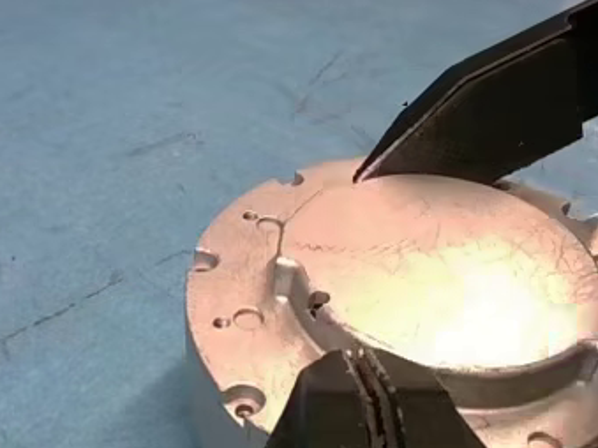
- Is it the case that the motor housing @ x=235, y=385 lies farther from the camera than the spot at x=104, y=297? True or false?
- False.
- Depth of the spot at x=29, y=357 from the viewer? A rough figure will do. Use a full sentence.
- The spot at x=29, y=357 sits 15 centimeters from the camera.
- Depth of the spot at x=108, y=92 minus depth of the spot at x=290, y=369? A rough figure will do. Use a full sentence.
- In this image, the spot at x=108, y=92 is behind the spot at x=290, y=369 by roughly 16 centimeters.
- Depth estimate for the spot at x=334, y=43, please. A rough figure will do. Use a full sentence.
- The spot at x=334, y=43 appears at a camera distance of 33 centimeters.
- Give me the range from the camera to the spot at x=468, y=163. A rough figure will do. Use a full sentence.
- From the lens, the spot at x=468, y=163 is about 15 centimeters away.
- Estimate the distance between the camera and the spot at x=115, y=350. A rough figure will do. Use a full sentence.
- The range from the camera to the spot at x=115, y=350 is 16 centimeters.
